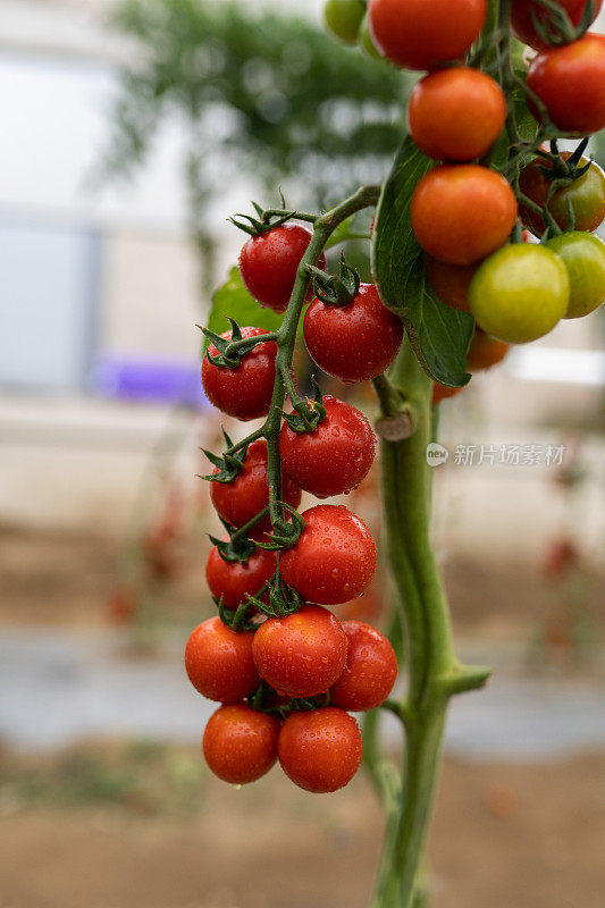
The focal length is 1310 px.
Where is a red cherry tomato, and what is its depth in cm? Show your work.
Position in the image: (462, 212)
Edge pixels: (412, 224), (515, 201)
Span in the image = √((515 - 412)² + (224 - 201)²) = 106 px
Physical span ≈ 2.9 cm
Depth = focal length · physical span / span in the image = 1310 · 2.9 / 106 = 35.8 cm
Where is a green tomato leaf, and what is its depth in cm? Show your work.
Position in the image: (411, 280)
Edge pixels: (402, 144), (445, 383)
Span in the image = √((445 - 402)² + (383 - 144)²) = 243 px
Physical span ≈ 7.3 cm
Depth = focal length · physical span / span in the image = 1310 · 7.3 / 243 = 39.4 cm
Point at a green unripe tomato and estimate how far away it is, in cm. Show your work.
Position in the image: (520, 293)
Edge pixels: (480, 327), (561, 259)
Span in the image = √((561 - 480)² + (327 - 259)²) = 106 px
Physical span ≈ 2.9 cm
Depth = focal length · physical span / span in the image = 1310 · 2.9 / 106 = 35.8 cm
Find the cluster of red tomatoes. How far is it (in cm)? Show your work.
Position in the image: (326, 558)
Edge pixels: (290, 776), (303, 227)
Span in the image = √((303 - 290)² + (776 - 227)²) = 549 px
Physical span ≈ 17.4 cm
Depth = focal length · physical span / span in the image = 1310 · 17.4 / 549 = 41.5 cm
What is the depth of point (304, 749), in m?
0.41
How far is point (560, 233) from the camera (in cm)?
39.0
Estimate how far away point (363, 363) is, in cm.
40.9
